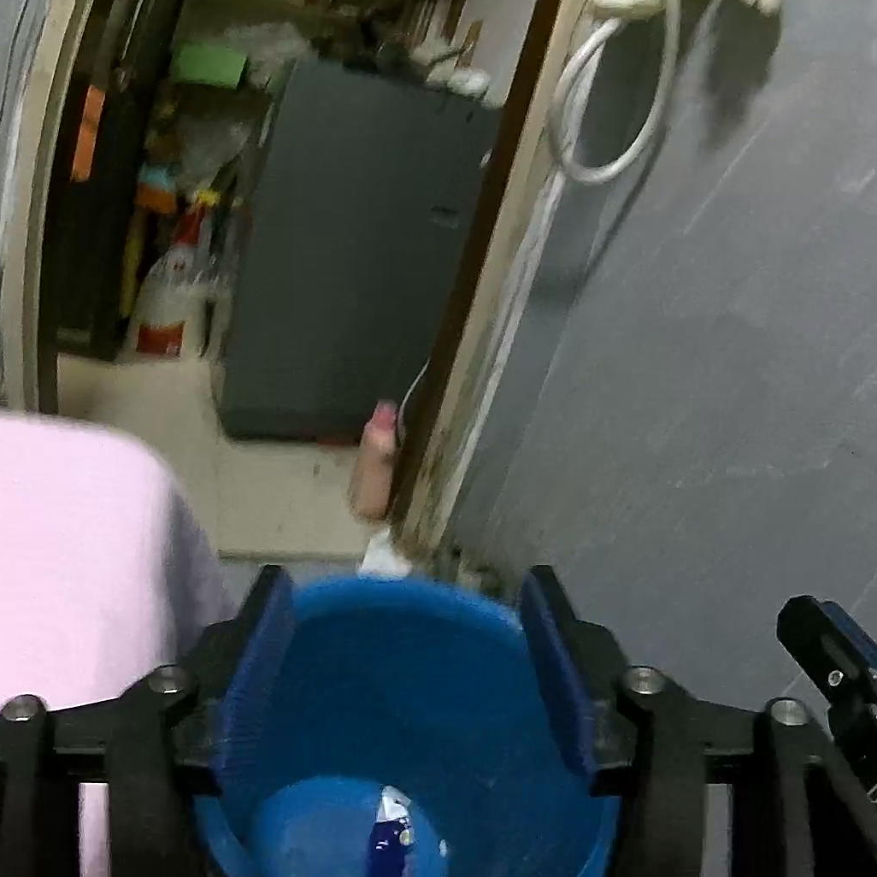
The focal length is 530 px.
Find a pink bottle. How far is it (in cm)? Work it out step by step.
Location: (367, 494)
Opposite edges: (365, 519), (381, 400)
Size in pixels = √((381 - 365)² + (519 - 400)²) = 120 px
True size ≈ 24.1 cm
Depth = focal length × true size / size in pixels = 530 × 24.1 / 120 = 106.4 cm
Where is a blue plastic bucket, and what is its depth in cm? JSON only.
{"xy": [406, 687], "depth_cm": 39.6}
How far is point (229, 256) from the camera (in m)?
1.23
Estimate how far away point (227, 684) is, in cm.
7.8
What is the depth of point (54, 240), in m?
0.61
